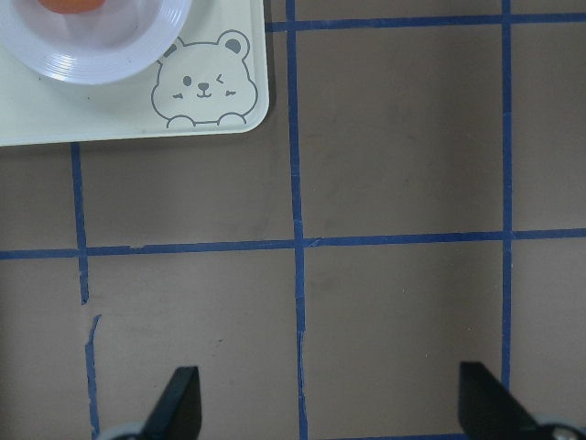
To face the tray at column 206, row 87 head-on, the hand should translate 109 mm left and 167 mm up.
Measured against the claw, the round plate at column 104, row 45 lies left.
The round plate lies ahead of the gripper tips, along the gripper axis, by 321 mm.
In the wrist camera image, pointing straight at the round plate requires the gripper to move up.
